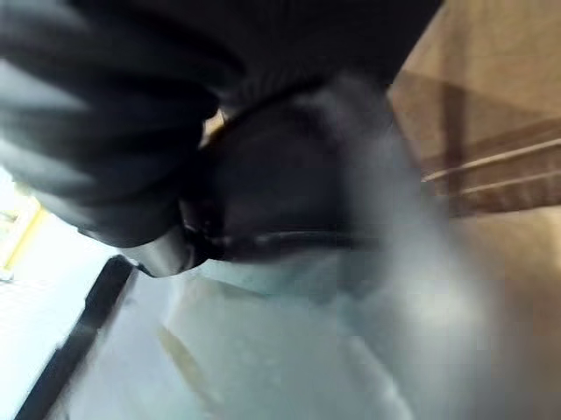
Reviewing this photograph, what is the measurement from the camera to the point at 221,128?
90mm

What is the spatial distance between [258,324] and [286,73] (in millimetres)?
97

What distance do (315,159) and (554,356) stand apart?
0.316 ft

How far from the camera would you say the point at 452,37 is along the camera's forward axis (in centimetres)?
9.7

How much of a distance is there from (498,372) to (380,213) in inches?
2.32

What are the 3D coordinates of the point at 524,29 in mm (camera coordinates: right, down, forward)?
(82, -62, 85)

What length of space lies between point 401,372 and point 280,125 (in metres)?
0.090

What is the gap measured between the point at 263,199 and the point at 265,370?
0.070m

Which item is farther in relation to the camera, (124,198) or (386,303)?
(386,303)

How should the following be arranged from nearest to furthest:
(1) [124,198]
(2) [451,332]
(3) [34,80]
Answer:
1. (3) [34,80]
2. (1) [124,198]
3. (2) [451,332]

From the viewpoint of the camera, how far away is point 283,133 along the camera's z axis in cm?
8.9

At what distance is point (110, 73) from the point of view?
0.043 meters

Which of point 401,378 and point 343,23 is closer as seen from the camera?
point 343,23

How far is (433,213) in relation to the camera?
3.87 inches

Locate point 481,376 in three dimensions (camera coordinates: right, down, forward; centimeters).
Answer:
(6.3, 4.5, 8.1)

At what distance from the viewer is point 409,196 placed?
100 millimetres

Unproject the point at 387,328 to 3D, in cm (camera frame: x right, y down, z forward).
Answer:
(4.3, 3.8, 10.0)

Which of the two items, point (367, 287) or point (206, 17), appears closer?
point (206, 17)

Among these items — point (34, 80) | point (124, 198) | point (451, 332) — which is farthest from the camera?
point (451, 332)

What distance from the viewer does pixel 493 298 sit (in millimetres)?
93

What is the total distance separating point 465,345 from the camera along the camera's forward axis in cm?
8.6

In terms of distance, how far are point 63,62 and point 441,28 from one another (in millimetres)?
117

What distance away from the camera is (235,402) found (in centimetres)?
11.0
